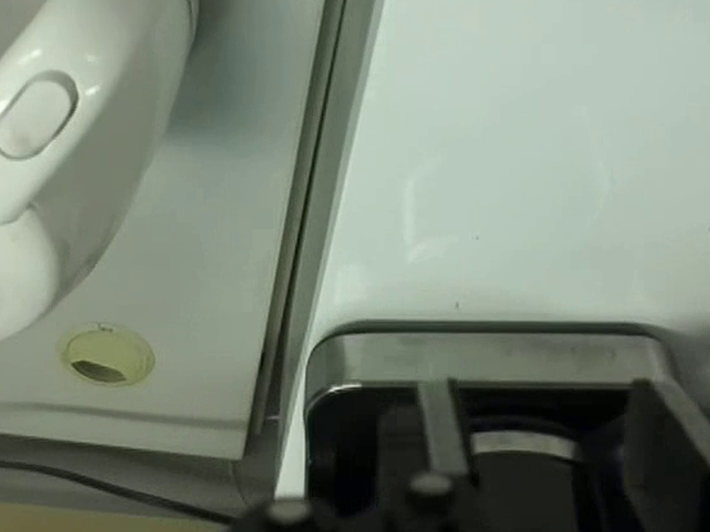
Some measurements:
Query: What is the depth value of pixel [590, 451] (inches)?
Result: 18.4
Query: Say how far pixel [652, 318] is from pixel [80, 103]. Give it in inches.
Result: 12.4
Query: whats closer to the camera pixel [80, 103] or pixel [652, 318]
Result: pixel [80, 103]
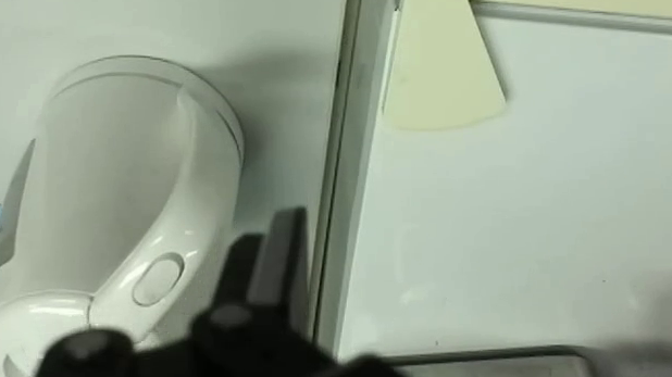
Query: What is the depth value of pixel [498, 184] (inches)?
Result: 20.4
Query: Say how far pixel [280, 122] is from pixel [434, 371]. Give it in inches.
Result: 9.0
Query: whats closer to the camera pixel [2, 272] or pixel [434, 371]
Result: pixel [2, 272]
